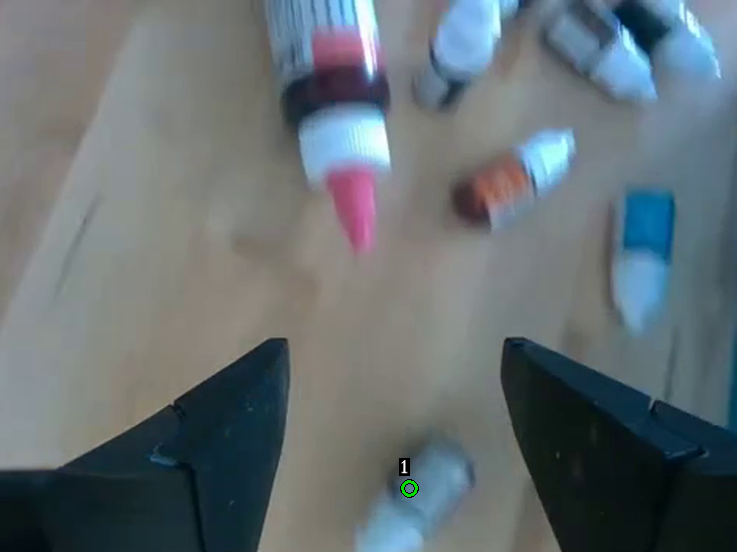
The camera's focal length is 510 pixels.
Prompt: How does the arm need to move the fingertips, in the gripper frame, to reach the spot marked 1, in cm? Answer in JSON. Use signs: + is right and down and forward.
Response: {"right_cm": 0.5, "down_cm": 5.8, "forward_cm": 2.8}

